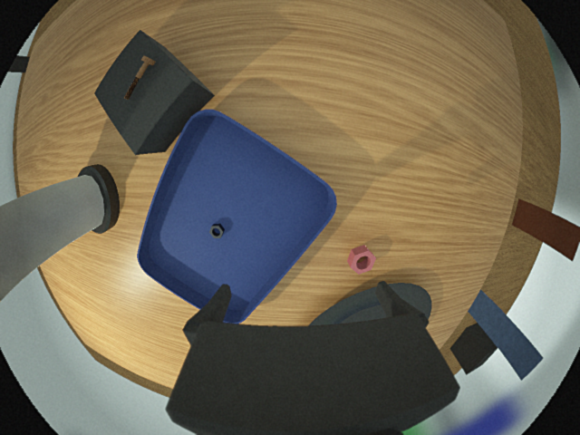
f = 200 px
| sensor-to-nut located at column 364, row 263 distance | 20.2 centimeters |
| the box located at column 151, row 96 distance from lens | 10.4 centimeters |
| farthest of the bolt located at column 140, row 75 and the tray located at column 237, row 199 | the tray |
| the spot at pixel column 172, row 337 z distance from camera | 25.9 centimeters |
| true distance the spot at pixel column 291, row 144 to the spot at pixel column 439, row 56 | 21.5 centimeters |
